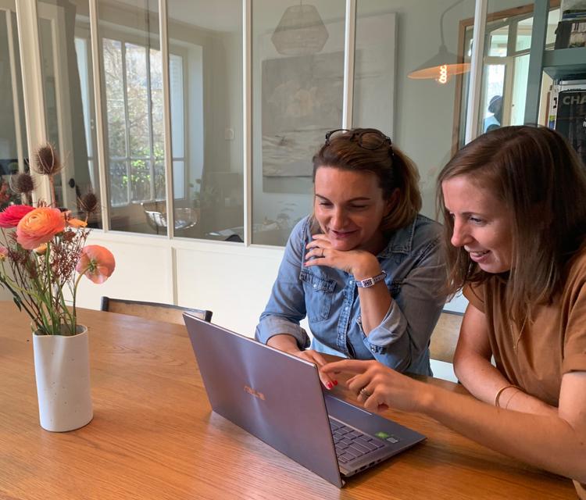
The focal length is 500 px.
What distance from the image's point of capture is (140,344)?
1.41m

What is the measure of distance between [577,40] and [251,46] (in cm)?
160

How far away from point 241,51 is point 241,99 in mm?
258

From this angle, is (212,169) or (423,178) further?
(212,169)

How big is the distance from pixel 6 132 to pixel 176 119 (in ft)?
4.97

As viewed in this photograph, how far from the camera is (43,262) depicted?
905 mm

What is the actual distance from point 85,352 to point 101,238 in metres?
2.58

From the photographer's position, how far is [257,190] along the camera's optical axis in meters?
2.88

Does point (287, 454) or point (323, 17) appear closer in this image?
point (287, 454)

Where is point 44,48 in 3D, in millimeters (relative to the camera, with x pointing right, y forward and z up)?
(-1669, 3334, 1359)

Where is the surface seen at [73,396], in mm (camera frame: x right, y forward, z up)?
(-424, 954, -282)

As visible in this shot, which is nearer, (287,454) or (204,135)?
(287,454)

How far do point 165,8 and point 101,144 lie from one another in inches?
37.7

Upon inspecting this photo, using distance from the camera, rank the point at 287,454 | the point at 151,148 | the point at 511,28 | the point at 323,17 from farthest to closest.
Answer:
the point at 151,148 > the point at 323,17 > the point at 511,28 > the point at 287,454

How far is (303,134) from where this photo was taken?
2.71m

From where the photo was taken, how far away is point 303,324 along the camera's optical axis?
2.71 meters

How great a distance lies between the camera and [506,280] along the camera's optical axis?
104 centimetres

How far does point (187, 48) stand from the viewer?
9.61ft

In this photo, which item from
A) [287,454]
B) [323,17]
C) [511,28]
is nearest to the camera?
[287,454]

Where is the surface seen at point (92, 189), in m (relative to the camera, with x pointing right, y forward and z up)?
(-1.35, 3.34, 0.41)

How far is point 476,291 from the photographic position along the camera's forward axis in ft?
3.59

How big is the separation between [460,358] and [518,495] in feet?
1.26

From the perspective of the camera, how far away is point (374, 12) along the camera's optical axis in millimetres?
2412
